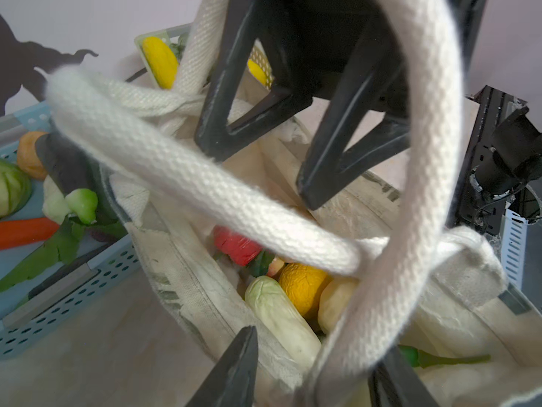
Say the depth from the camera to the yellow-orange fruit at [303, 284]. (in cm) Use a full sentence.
The yellow-orange fruit at [303, 284] appears at a camera distance of 29.6 cm.
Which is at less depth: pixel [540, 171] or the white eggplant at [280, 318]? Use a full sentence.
Between pixel [540, 171] and the white eggplant at [280, 318], the one more in the foreground is the white eggplant at [280, 318].
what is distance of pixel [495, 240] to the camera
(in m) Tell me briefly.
Measured from the camera, pixel [495, 240] is 0.366 m away.
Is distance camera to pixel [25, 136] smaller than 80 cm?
Yes.
